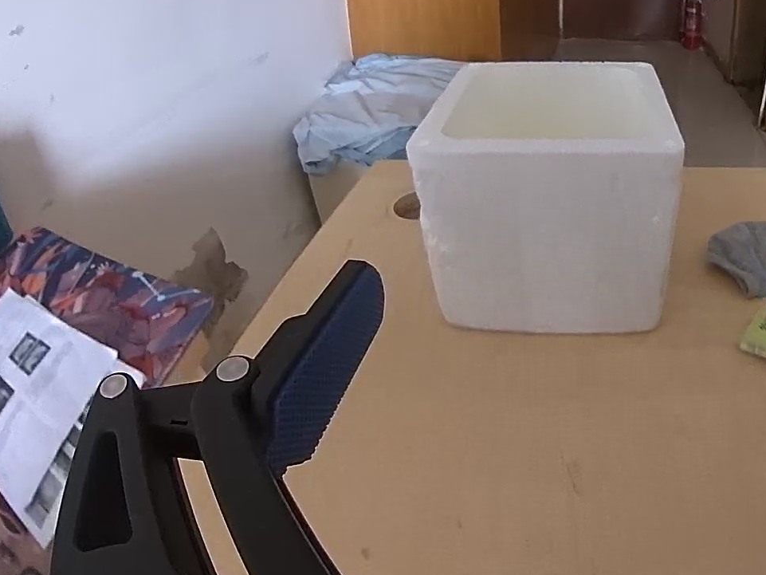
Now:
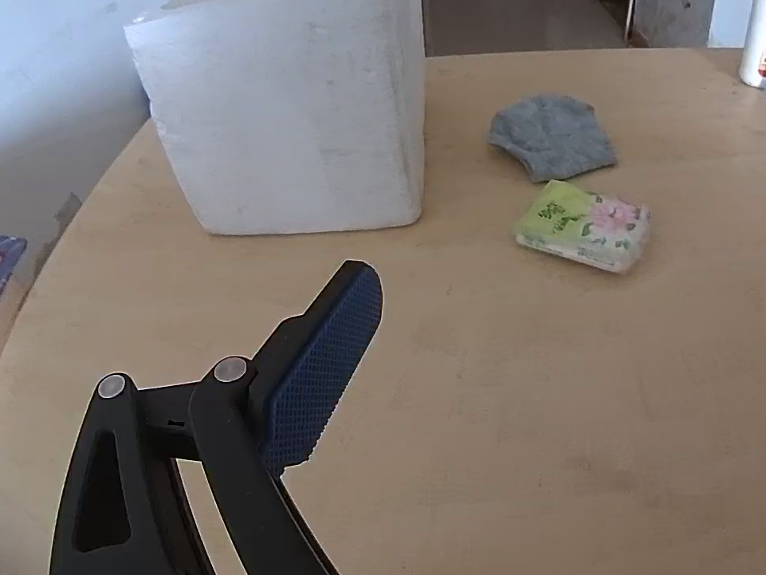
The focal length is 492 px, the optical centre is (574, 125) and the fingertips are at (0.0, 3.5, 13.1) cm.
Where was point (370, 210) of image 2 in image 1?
[621, 320]
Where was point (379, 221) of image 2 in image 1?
[625, 327]
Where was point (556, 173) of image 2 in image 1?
out of view
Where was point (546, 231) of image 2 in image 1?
out of view
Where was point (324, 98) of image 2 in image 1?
[607, 233]
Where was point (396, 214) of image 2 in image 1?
[643, 323]
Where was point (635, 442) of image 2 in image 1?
out of view
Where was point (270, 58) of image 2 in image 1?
[567, 199]
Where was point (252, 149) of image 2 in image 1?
[526, 266]
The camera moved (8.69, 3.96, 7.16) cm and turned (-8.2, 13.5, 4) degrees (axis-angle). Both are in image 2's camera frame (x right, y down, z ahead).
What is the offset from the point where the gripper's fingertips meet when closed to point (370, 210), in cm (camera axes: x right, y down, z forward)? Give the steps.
Match in image 1: (621, 320)
Lens distortion: too large to triangulate
Estimated depth ≈ 28.7 cm
Right of the camera ≈ -12.9 cm
Down from the camera ≈ 5.3 cm
From the fingertips = (right, down, depth) - fingertips = (-12.9, 5.3, 28.7) - (0.0, 3.5, 13.1) = (-12.9, 1.8, 15.6) cm
If I closed now, would that point be between the fingertips? no
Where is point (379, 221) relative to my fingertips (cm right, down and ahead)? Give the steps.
Match in image 1: (625, 327)
Lens distortion: too large to triangulate
Estimated depth ≈ 29.2 cm
Right of the camera ≈ -12.5 cm
Down from the camera ≈ 6.1 cm
From the fingertips = (right, down, depth) - fingertips = (-12.5, 6.1, 29.2) - (0.0, 3.5, 13.1) = (-12.5, 2.6, 16.1) cm
If I closed now, would that point be between the fingertips? no
